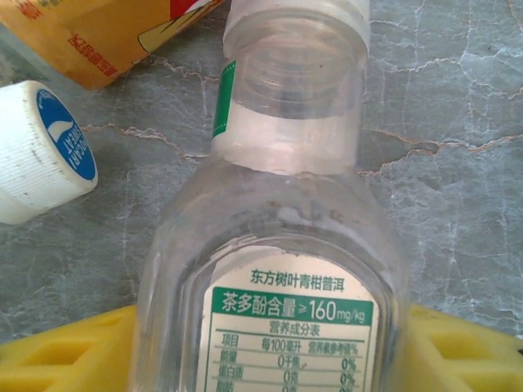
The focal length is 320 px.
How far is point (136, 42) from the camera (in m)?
0.09
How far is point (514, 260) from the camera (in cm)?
12.5
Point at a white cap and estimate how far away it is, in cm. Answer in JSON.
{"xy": [44, 151], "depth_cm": 7.0}
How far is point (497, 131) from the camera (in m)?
0.13
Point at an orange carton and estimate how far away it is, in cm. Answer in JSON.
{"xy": [106, 33], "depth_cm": 8.1}
